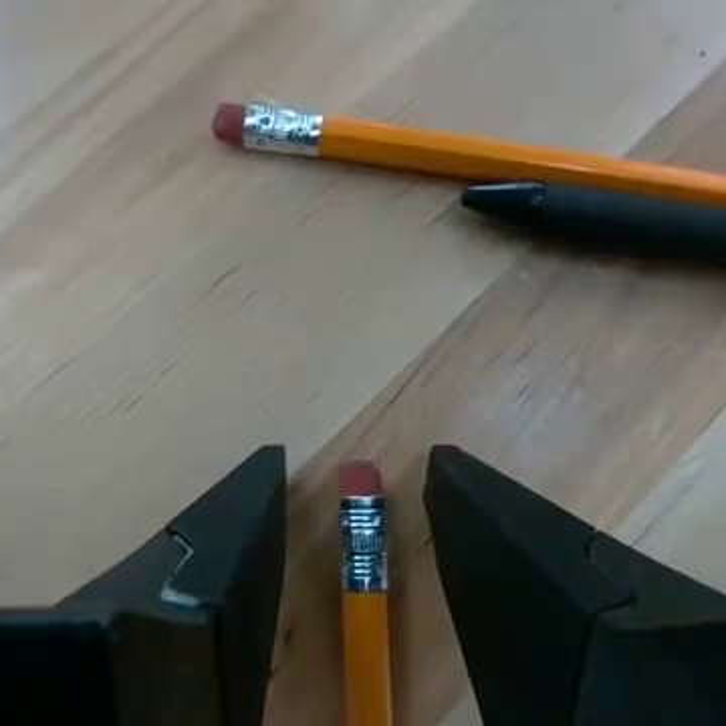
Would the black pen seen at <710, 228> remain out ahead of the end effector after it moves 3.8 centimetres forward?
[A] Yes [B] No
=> B
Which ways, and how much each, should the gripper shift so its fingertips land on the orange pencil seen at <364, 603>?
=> left: 0.2 centimetres, down: 1.2 centimetres, back: 1.5 centimetres
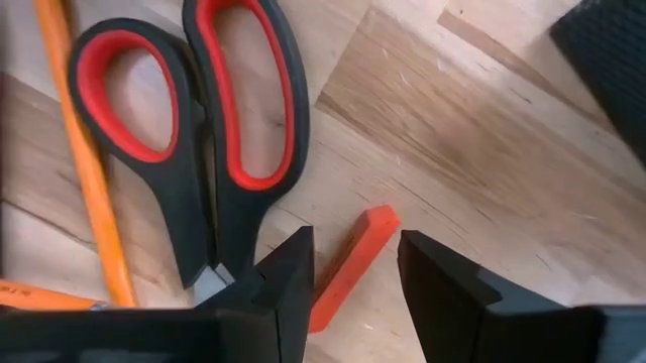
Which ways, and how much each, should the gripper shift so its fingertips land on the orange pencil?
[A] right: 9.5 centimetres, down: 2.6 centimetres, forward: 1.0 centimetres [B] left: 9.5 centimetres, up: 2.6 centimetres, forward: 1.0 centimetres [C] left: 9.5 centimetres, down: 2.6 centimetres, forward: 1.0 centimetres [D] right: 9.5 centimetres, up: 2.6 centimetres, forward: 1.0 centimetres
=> B
